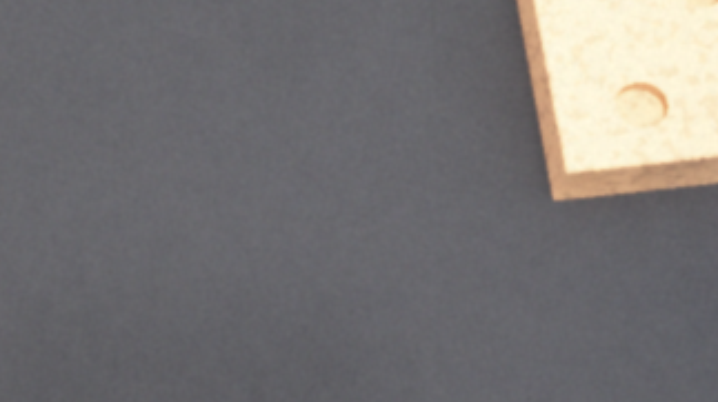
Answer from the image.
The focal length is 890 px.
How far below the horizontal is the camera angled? roughly 69°
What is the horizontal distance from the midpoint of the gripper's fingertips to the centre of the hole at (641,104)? roughly 0.116 meters
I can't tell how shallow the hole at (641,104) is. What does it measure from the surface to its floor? roughly 0.004 meters
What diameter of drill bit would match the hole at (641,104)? roughly 0.012 meters
